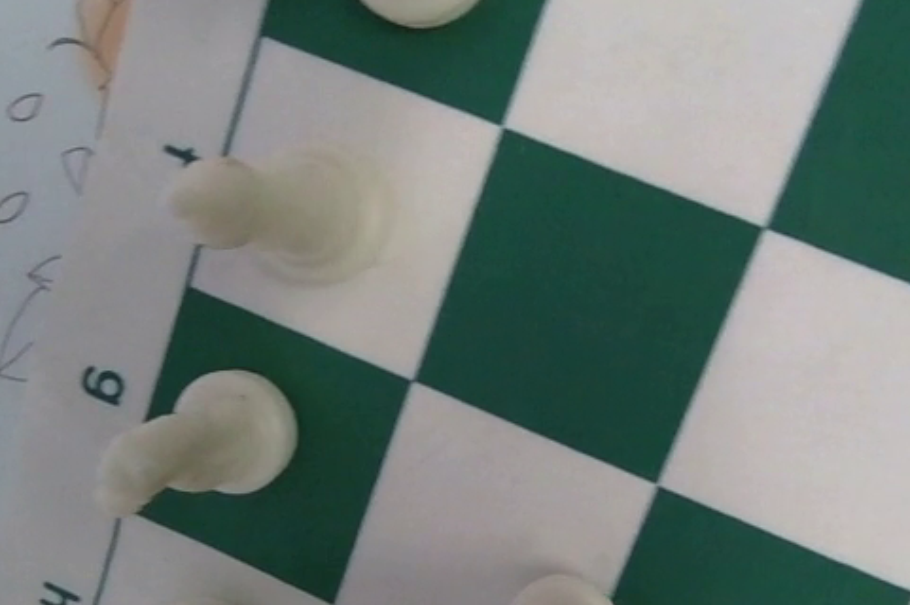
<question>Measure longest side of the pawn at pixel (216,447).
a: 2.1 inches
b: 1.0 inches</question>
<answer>b</answer>
